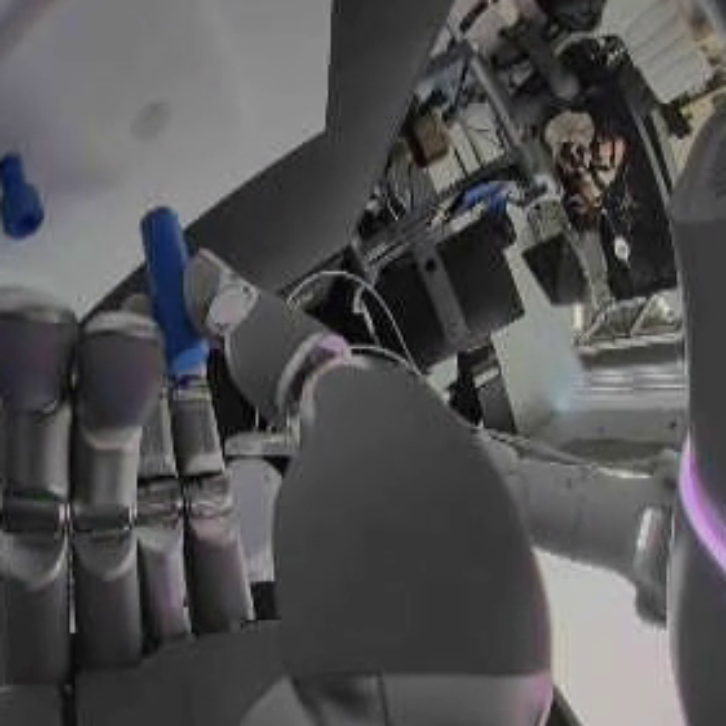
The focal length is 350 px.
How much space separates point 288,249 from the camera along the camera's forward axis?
1.356ft

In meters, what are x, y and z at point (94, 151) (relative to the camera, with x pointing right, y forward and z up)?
(-0.090, 0.093, 0.067)

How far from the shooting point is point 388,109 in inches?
9.62

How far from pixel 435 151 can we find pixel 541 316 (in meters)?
2.630

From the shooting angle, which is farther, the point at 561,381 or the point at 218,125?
the point at 561,381

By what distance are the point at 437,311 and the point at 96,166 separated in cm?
112.4

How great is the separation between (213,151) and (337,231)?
1.111 ft

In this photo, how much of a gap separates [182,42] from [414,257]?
3.700ft

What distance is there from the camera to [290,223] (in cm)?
33.7

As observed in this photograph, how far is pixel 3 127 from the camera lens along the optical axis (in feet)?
0.179

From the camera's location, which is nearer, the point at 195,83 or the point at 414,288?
the point at 195,83

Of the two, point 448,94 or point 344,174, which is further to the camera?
point 448,94

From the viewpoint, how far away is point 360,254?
1122mm

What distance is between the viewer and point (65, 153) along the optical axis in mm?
82

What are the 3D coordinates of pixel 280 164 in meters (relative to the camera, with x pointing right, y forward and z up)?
(-0.049, 0.216, 0.107)

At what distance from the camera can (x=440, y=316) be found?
1.168m

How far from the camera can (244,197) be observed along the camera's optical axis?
0.736 ft

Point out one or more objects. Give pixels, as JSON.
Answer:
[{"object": "thin blue peg", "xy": [169, 295]}]
